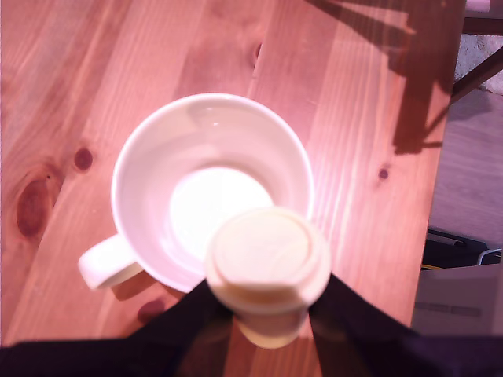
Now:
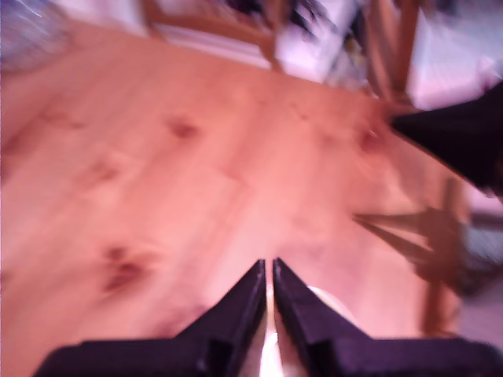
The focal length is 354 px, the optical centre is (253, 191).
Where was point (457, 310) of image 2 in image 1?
[442, 112]
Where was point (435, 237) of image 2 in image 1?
[418, 13]
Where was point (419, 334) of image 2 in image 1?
[392, 149]
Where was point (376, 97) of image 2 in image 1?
out of view
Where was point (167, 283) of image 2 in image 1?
[20, 125]
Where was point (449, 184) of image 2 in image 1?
out of view
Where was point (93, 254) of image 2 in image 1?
out of view
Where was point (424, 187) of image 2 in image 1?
out of view
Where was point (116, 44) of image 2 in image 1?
out of view
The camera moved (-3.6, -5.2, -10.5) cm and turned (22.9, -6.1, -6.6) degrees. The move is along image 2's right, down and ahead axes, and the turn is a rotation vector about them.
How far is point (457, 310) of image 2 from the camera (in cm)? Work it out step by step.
Match in image 1: (442, 112)
Lens distortion: small
Corrected for the turn = (442, 112) rotated by (-22.9, 6.1, 6.6) degrees = (495, 281)
Shift in x = 495 − 457 = 38 px
Pixels from centre = 495 − 253 = 242 px
Depth = (focal length × move right − pixels from centre × move ahead) ÷ shift = (354 × (-3.6) − 242 × (-10.5)) ÷ 38 = (-1274.4 − (-2541)) ÷ 38 = 1266.6 ÷ 38 = 33.3 cm
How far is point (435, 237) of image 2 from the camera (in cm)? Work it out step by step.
Match in image 1: (418, 13)
Lens distortion: small
Corrected for the turn = (418, 13) rotated by (-22.9, 6.1, 6.6) degrees = (458, 183)
Shift in y = 183 − 237 = -54 px
Pixels from centre = 183 − 191 = -8 px
Depth = (focal length × move down − pixels from centre × move ahead) ÷ shift = (354 × (-5.2) − (-8) × (-10.5)) ÷ (-54) = (-1840.8 − 84) ÷ (-54) = -1924.8 ÷ (-54) = 35.6 cm
